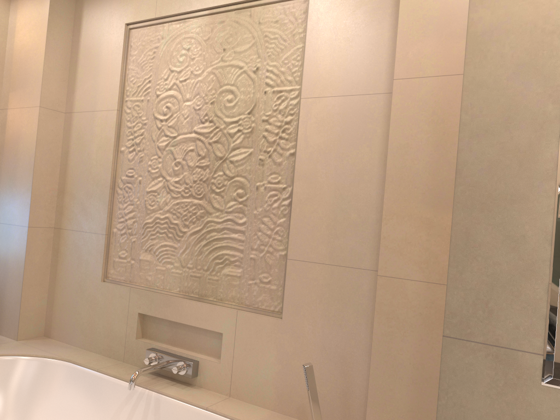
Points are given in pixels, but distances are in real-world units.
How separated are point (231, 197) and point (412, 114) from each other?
88 centimetres

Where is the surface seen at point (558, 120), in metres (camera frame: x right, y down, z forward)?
(0.38, -0.12, 0.67)

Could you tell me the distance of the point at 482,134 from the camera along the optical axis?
72 centimetres

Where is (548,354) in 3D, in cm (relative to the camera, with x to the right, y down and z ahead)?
(36, 20, 65)

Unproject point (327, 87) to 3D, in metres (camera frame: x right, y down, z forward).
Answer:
(0.18, -0.47, 1.87)

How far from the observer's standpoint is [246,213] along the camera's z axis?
2.06 meters

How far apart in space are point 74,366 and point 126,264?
52 centimetres

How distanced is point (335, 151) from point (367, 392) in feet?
2.89

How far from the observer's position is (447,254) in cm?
146

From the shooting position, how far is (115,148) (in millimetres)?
2483

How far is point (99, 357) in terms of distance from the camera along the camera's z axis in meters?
2.39

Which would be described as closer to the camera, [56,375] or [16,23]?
[56,375]

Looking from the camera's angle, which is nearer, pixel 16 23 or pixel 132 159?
pixel 132 159

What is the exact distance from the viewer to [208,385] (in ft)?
6.81

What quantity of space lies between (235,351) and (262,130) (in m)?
0.93

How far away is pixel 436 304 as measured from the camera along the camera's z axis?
4.82 feet

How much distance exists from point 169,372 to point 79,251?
85cm

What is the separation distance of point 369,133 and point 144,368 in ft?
4.32

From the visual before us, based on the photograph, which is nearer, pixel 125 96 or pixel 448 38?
pixel 448 38

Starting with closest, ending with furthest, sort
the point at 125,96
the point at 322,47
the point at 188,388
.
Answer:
the point at 322,47 < the point at 188,388 < the point at 125,96

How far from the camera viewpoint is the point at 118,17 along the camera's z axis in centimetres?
252

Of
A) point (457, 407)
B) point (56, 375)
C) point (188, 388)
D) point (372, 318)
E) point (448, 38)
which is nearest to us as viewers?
point (457, 407)

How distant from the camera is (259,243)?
2016mm
